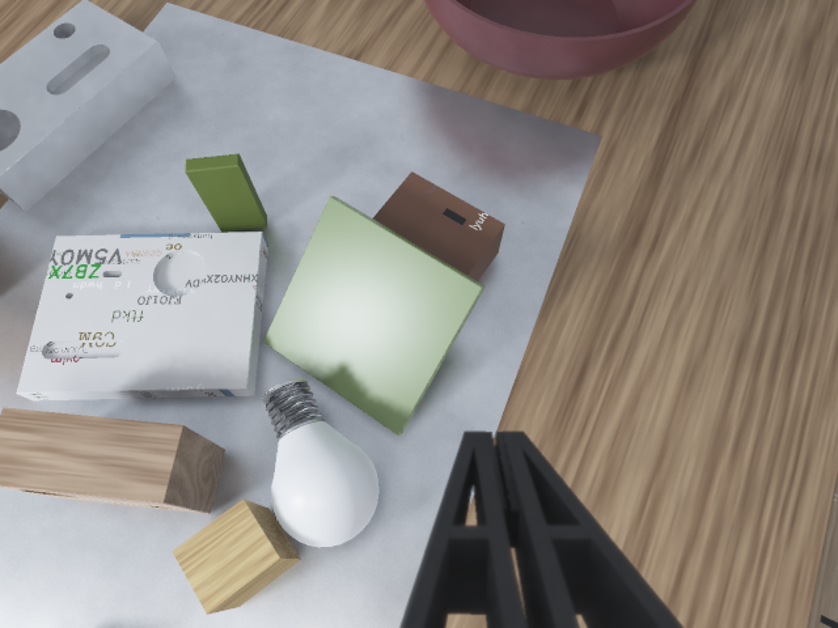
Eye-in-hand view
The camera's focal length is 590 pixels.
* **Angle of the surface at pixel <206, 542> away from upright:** 90°
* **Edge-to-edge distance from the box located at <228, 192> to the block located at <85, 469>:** 13.7 centimetres
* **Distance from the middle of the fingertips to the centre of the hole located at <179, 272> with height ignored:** 21.4 centimetres
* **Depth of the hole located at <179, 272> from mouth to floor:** 0.5 centimetres
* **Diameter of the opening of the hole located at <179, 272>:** 3.2 centimetres
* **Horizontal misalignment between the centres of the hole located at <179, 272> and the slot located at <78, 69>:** 16.8 centimetres
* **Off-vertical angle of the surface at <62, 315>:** 90°
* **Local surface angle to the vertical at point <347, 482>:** 59°
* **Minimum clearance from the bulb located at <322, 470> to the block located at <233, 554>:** 0.5 centimetres
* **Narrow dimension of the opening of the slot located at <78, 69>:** 1.6 centimetres
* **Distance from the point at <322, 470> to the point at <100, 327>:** 16.8 centimetres
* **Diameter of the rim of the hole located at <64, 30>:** 1.5 centimetres
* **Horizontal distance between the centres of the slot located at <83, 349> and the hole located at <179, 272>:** 6.8 centimetres
